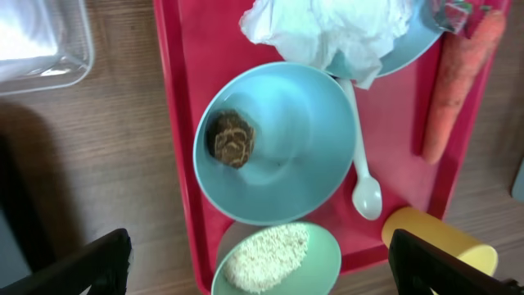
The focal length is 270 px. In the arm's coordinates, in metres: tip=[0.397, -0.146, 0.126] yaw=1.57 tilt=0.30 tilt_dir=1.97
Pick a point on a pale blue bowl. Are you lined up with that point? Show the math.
Pale blue bowl: pixel (288, 98)
Where the gripper would land: (220, 147)
Offset right in the picture ≈ 0.061 m
Offset up in the picture ≈ 0.029 m
Picture right, in the arm's axes = (cos(yaw), sin(yaw)) = (cos(1.57), sin(1.57)) = (0.001, 1.000)
Picture up, in the arm's axes = (-sin(yaw), cos(yaw)) = (-1.000, 0.001)
Move = offset right * picture right + offset up * picture up = 0.061 * (0.001, 1.000) + 0.029 * (-1.000, 0.001) = (-0.029, 0.061) m
Goal = tip + move = (0.397, -0.146) + (-0.029, 0.061) = (0.368, -0.085) m
Distance to move = sqrt((-0.029)^2 + 0.061^2) = 0.068 m
Lined up (within 0.02 m)? 0.068 >= 0.02, so no
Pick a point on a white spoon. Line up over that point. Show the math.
White spoon: pixel (366, 192)
Where the gripper would land: (220, 147)
Offset right in the picture ≈ 0.152 m
Offset up in the picture ≈ -0.071 m
Picture right, in the arm's axes = (cos(yaw), sin(yaw)) = (cos(1.57), sin(1.57)) = (0.001, 1.000)
Picture up, in the arm's axes = (-sin(yaw), cos(yaw)) = (-1.000, 0.001)
Move = offset right * picture right + offset up * picture up = 0.152 * (0.001, 1.000) + (-0.071) * (-1.000, 0.001) = (0.071, 0.152) m
Goal = tip + move = (0.397, -0.146) + (0.071, 0.152) = (0.468, 0.006) m
Distance to move = sqrt(0.071^2 + 0.152^2) = 0.168 m
Lined up before the move (within 0.02 m)? 0.168 >= 0.02, so no
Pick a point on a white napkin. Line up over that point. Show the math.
White napkin: pixel (313, 29)
Where the gripper would land: (220, 147)
Offset right in the picture ≈ 0.067 m
Offset up in the picture ≈ 0.080 m
Picture right, in the arm's axes = (cos(yaw), sin(yaw)) = (cos(1.57), sin(1.57)) = (0.001, 1.000)
Picture up, in the arm's axes = (-sin(yaw), cos(yaw)) = (-1.000, 0.001)
Move = offset right * picture right + offset up * picture up = 0.067 * (0.001, 1.000) + 0.080 * (-1.000, 0.001) = (-0.080, 0.067) m
Goal = tip + move = (0.397, -0.146) + (-0.080, 0.067) = (0.317, -0.079) m
Distance to move = sqrt((-0.080)^2 + 0.067^2) = 0.104 m
Lined up before the move (within 0.02 m)? 0.104 >= 0.02, so no
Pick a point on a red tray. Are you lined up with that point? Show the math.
Red tray: pixel (208, 52)
Where the gripper would land: (220, 147)
Offset right in the picture ≈ -0.002 m
Offset up in the picture ≈ 0.064 m
Picture right, in the arm's axes = (cos(yaw), sin(yaw)) = (cos(1.57), sin(1.57)) = (0.001, 1.000)
Picture up, in the arm's axes = (-sin(yaw), cos(yaw)) = (-1.000, 0.001)
Move = offset right * picture right + offset up * picture up = -0.002 * (0.001, 1.000) + 0.064 * (-1.000, 0.001) = (-0.064, -0.002) m
Goal = tip + move = (0.397, -0.146) + (-0.064, -0.002) = (0.333, -0.148) m
Distance to move = sqrt((-0.064)^2 + (-0.002)^2) = 0.064 m
Lined up (within 0.02 m)? 0.064 >= 0.02, so no
